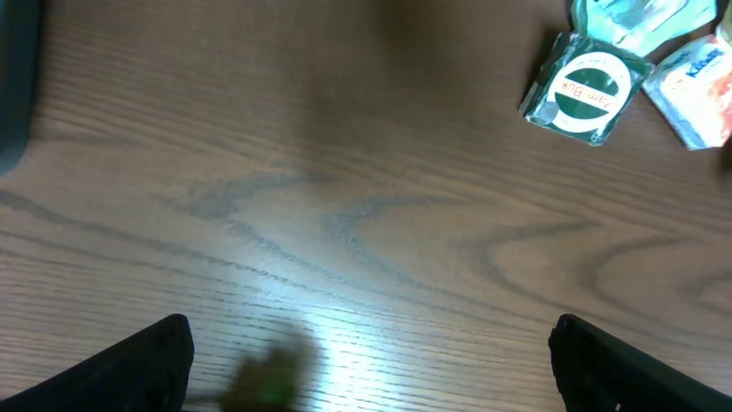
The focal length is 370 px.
Input: If I'm looking through this camera, how far away is the point at x=570, y=28?
Output: Roughly 29.1 cm
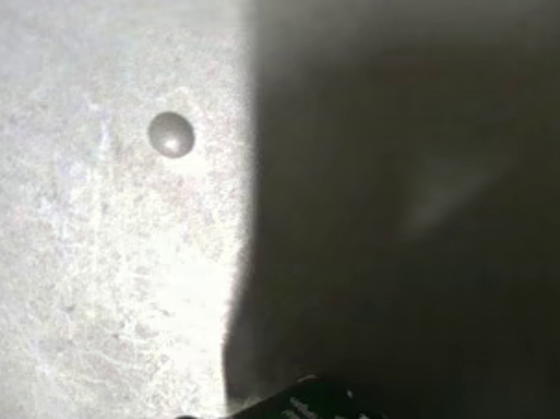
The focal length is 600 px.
Input: If I'm looking through this camera, how far away is the point at x=512, y=259?
Output: Roughly 8.5 cm
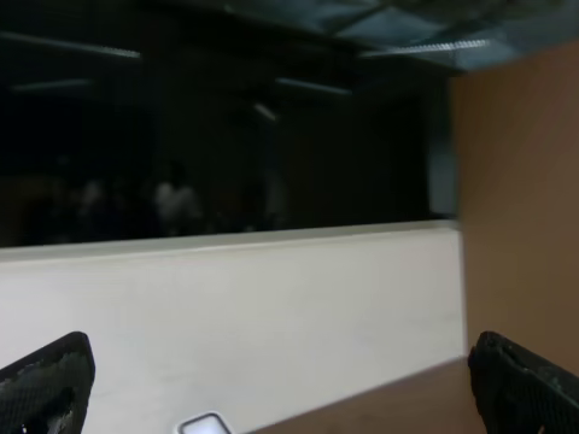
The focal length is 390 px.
Input: If I'm looking through this camera, how far away is the point at x=366, y=180?
Output: Roughly 109.7 cm
